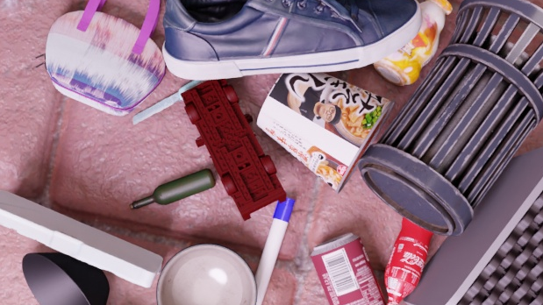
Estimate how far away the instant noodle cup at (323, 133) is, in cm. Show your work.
Edge pixels: (270, 89), (366, 148)
True span: about 12.9 cm
Apparent span = sqrt((366 - 270)^2 + (148 - 89)^2) = 113 px
Focal length: about 800 px
Depth = focal length * true span / apparent span = 800 * 12.9 / 113 = 91.3 cm
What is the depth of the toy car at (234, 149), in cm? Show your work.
Edge pixels: (198, 85), (263, 207)
True span: about 16.2 cm
Apparent span = sqrt((263 - 198)^2 + (207 - 85)^2) = 138 px
Depth = focal length * true span / apparent span = 800 * 16.2 / 138 = 93.9 cm
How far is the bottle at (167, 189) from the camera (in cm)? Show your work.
Edge pixels: (130, 207), (215, 175)
True span: about 10.8 cm
Apparent span = sqrt((215 - 130)^2 + (207 - 175)^2) = 91 px
Depth = focal length * true span / apparent span = 800 * 10.8 / 91 = 94.9 cm
